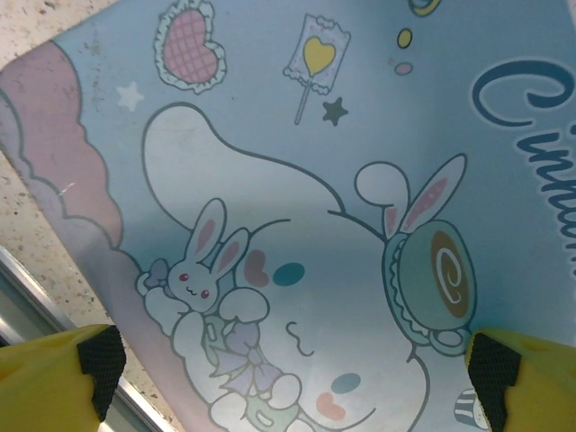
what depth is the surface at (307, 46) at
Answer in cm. Roughly 8.1 centimetres.
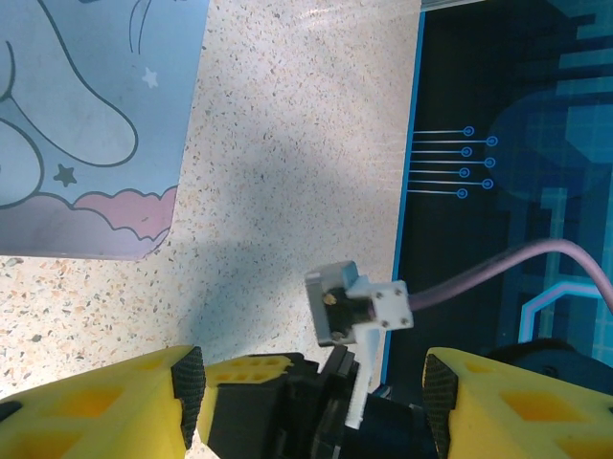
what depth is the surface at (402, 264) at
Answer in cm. Roughly 70.0 centimetres.
